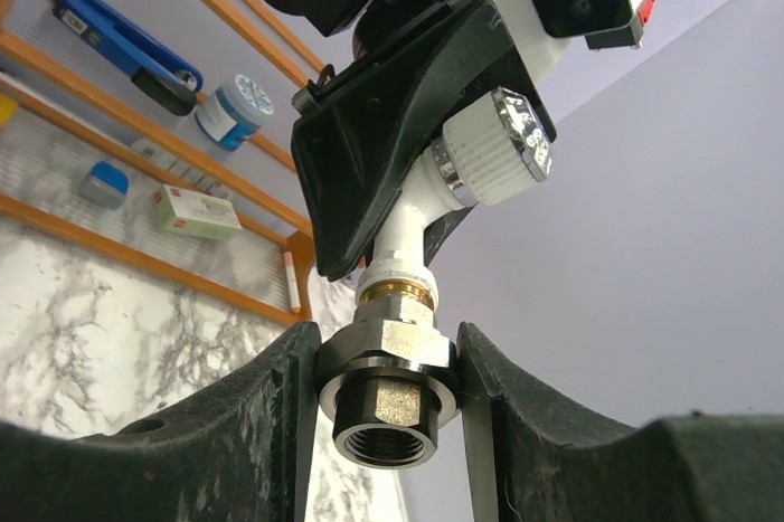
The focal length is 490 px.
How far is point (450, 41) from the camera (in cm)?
18.2
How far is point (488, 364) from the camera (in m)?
0.105
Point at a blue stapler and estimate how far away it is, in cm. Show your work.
Location: (160, 73)
Opposite edges: (115, 65), (142, 29)
Span in the image = sqrt((142 - 115)^2 + (65 - 29)^2) = 45 px
Actual span: about 4.8 cm
Distance = focal length * actual span / span in the image = 490 * 4.8 / 45 = 52.3 cm
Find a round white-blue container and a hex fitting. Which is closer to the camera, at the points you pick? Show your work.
Round white-blue container: pixel (236, 111), depth: about 55.6 cm
Hex fitting: pixel (384, 373), depth: about 12.1 cm
Comparison: 12.1 < 55.6
Closer: hex fitting
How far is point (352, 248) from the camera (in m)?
0.172
